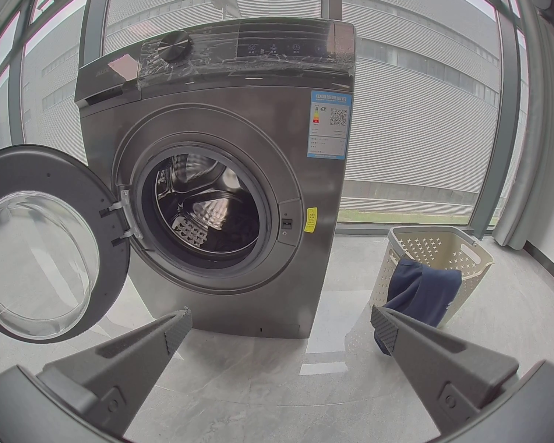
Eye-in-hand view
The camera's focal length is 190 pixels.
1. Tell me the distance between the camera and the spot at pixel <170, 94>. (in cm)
26.6 cm
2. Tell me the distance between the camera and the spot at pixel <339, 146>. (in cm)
30.3 cm
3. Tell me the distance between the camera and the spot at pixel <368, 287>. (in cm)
82.3 cm
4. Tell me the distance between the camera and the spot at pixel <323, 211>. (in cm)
36.2 cm
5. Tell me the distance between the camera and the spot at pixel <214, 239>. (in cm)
56.9 cm
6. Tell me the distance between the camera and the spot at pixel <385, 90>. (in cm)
87.3 cm
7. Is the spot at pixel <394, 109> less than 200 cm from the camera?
Yes
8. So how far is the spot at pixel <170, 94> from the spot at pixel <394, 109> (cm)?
118.7 cm
